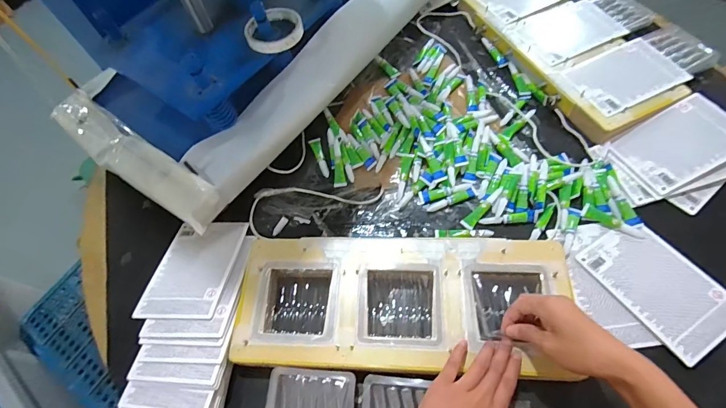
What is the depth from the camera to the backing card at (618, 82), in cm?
62.8
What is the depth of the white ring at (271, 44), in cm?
60.8
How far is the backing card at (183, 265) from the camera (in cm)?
55.6
